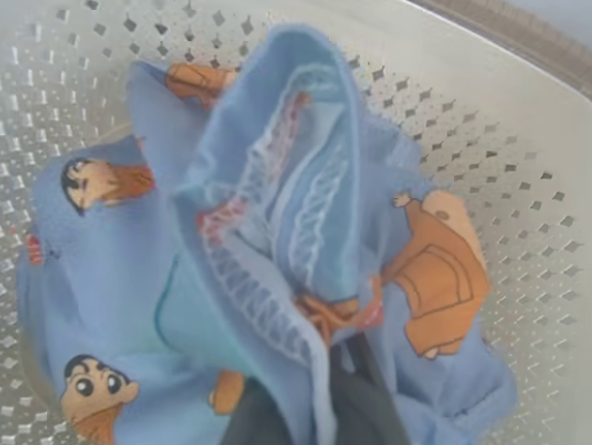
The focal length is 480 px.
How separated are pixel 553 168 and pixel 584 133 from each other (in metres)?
0.023

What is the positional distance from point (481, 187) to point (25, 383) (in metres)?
0.226

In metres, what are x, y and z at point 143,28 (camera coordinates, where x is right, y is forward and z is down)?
(-0.063, 0.205, -0.080)

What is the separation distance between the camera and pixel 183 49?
0.217 meters

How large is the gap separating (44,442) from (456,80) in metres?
0.221

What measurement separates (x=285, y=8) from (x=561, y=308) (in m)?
0.173

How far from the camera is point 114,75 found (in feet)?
0.722

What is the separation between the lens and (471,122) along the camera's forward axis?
21.9 centimetres

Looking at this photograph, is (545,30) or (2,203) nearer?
(545,30)

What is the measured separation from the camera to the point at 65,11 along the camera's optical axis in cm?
18.2

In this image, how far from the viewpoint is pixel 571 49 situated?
0.170 m

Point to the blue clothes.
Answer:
(289, 177)

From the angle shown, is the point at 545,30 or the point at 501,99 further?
the point at 501,99

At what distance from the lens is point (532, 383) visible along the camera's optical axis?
0.211m

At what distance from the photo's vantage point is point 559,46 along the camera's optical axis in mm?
170

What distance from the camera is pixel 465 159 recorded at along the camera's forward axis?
0.786ft

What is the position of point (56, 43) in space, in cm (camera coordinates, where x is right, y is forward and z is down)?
(-9.1, 18.9, -6.8)
